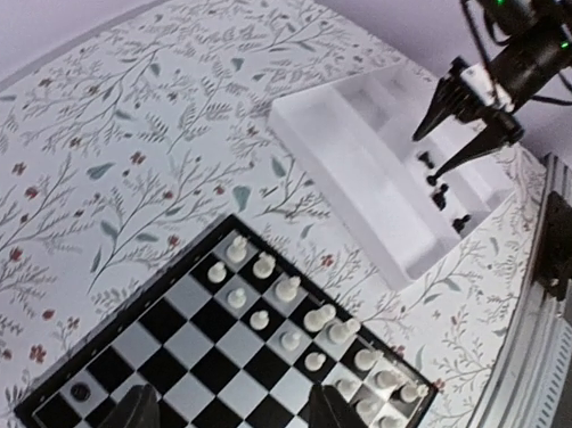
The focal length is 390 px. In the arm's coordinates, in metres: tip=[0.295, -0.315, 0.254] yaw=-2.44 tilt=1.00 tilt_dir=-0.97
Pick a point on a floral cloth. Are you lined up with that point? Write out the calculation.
Floral cloth: at (29, 217)
Spot straight below the gripper: (192, 413)
Offset right in the image ~ -0.181 m
Offset up in the image ~ 0.179 m
Image right, in the arm's axes = (cos(yaw), sin(yaw)) = (cos(-2.44), sin(-2.44)) = (-0.764, -0.645)
Image up, in the arm's axes = (-sin(yaw), cos(yaw)) = (0.645, -0.764)
Move = offset right * image right + offset up * image up = -0.181 * (-0.764, -0.645) + 0.179 * (0.645, -0.764) = (0.254, -0.020) m
Goal = tip + move = (0.295, -0.315) + (0.254, -0.020) = (0.549, -0.335) m
Distance to move = sqrt(0.254**2 + (-0.020)**2) = 0.255 m
Lined up (within 0.02 m)? 0.255 >= 0.02, so no
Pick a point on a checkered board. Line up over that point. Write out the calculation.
Checkered board: at (231, 388)
Spot straight below the gripper: (192, 413)
Offset right in the image ~ 0.033 m
Offset up in the image ~ 0.022 m
Image right, in the arm's axes = (cos(yaw), sin(yaw)) = (cos(-2.44), sin(-2.44)) = (-0.764, -0.645)
Image up, in the arm's axes = (-sin(yaw), cos(yaw)) = (0.645, -0.764)
Move = offset right * image right + offset up * image up = 0.033 * (-0.764, -0.645) + 0.022 * (0.645, -0.764) = (-0.011, -0.038) m
Goal = tip + move = (0.295, -0.315) + (-0.011, -0.038) = (0.284, -0.353) m
Distance to move = sqrt((-0.011)**2 + (-0.038)**2) = 0.040 m
Lined up before the move (within 0.02 m)? 0.040 >= 0.02, so no
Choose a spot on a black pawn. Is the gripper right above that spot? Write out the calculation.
Black pawn: at (80, 391)
Spot straight below the gripper: (192, 413)
Offset right in the image ~ -0.095 m
Offset up in the image ~ 0.011 m
Image right, in the arm's axes = (cos(yaw), sin(yaw)) = (cos(-2.44), sin(-2.44)) = (-0.764, -0.645)
Image up, in the arm's axes = (-sin(yaw), cos(yaw)) = (0.645, -0.764)
Move = offset right * image right + offset up * image up = -0.095 * (-0.764, -0.645) + 0.011 * (0.645, -0.764) = (0.080, 0.053) m
Goal = tip + move = (0.295, -0.315) + (0.080, 0.053) = (0.375, -0.262) m
Distance to move = sqrt(0.080**2 + 0.053**2) = 0.096 m
Lined up (within 0.02 m)? 0.096 >= 0.02, so no
